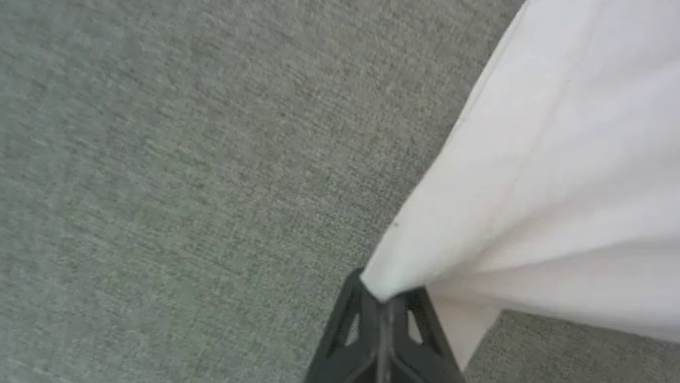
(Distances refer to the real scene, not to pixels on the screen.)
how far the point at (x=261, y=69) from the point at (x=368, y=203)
0.041 meters.
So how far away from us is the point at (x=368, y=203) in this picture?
0.121 meters.
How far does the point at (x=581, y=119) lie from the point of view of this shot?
0.114 meters.
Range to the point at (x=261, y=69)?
0.119 meters.
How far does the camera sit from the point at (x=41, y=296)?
0.118 meters.
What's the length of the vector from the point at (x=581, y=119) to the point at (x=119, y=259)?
0.115 meters.
